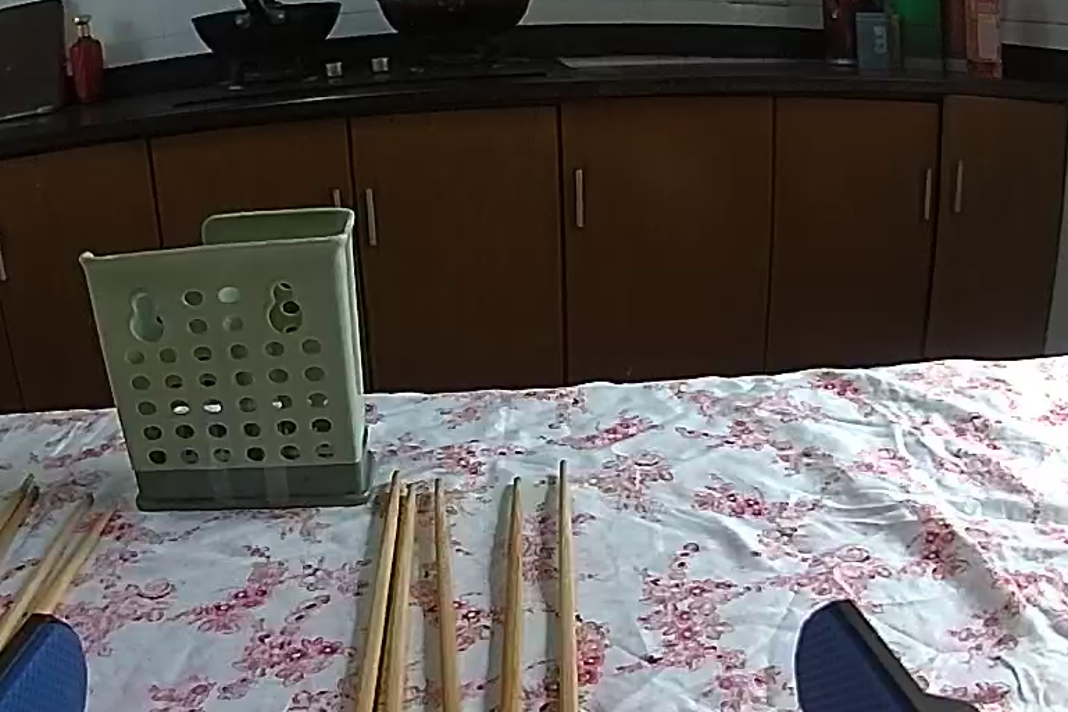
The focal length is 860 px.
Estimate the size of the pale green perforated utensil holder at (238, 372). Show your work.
True span ~ 15.4 cm
Opposite edges: (215, 216), (237, 509)
Span in pixels = sqrt((237 - 215)**2 + (509 - 216)**2) = 294 px
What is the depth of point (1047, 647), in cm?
27.2
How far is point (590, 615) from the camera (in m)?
0.34
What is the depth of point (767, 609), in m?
0.33
